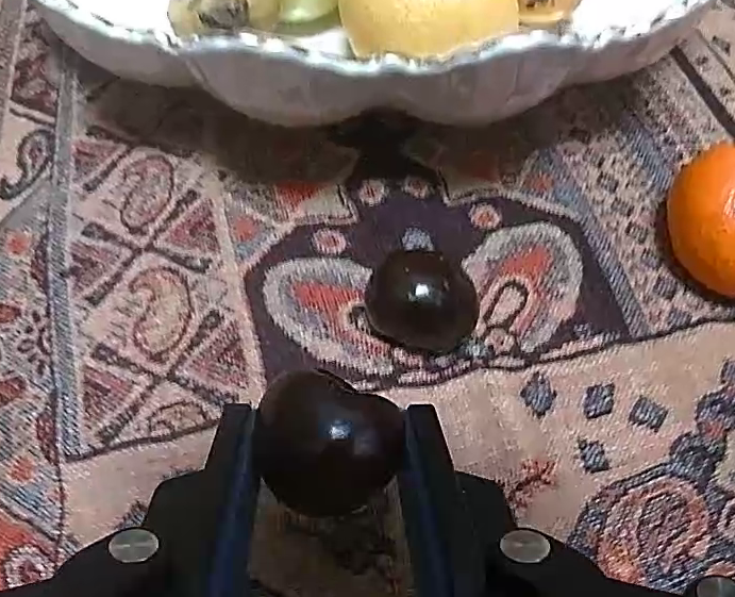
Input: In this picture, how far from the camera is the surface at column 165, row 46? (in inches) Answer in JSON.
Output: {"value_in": 5.7}
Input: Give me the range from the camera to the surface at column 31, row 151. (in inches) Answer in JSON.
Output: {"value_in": 7.9}
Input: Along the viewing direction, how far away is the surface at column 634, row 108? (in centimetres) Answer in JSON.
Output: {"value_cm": 21.8}
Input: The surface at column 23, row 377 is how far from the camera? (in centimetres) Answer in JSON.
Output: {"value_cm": 16.2}
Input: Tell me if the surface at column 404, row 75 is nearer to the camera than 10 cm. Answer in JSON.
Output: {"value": false}
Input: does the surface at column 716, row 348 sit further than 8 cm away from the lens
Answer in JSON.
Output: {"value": true}
